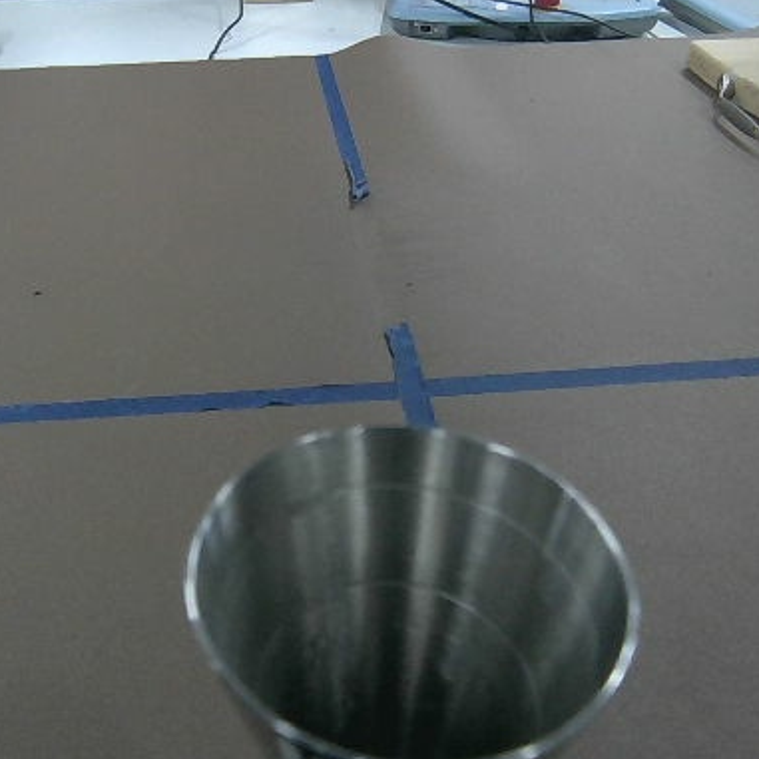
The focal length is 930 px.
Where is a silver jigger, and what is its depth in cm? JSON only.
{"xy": [415, 606], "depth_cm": 17.7}
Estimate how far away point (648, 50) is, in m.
0.65
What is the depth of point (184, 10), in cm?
120.4
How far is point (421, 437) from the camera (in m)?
0.17
